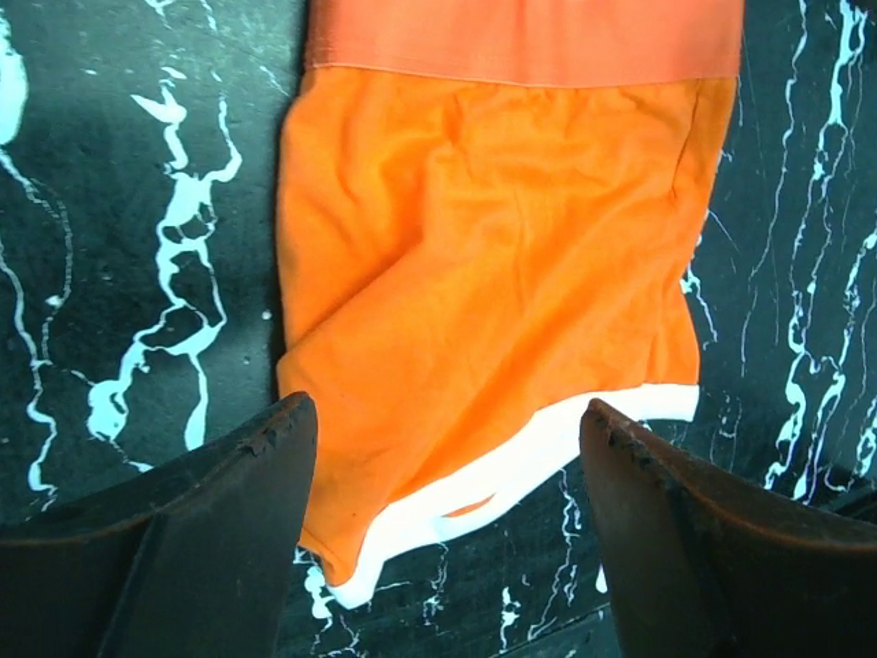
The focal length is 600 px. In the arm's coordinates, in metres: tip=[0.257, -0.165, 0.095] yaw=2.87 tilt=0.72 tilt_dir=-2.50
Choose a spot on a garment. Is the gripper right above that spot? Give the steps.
Garment: pixel (507, 126)
Where the gripper would land: (361, 335)
Offset right in the image ≈ 0.058 m
Offset up in the image ≈ 0.067 m
Image right, in the arm's axes = (cos(yaw), sin(yaw)) = (cos(2.87), sin(2.87)) = (-0.963, 0.268)
Image up, in the arm's axes = (-sin(yaw), cos(yaw)) = (-0.268, -0.963)
Move = offset right × image right + offset up × image up = 0.058 × (-0.963, 0.268) + 0.067 × (-0.268, -0.963) = (-0.074, -0.049) m
New position = tip + move = (0.257, -0.165) + (-0.074, -0.049) = (0.183, -0.214) m
Length of the move = √((-0.074)² + (-0.049)²) = 0.089 m
Lined up (within 0.02 m)? 0.089 ≥ 0.02, so no
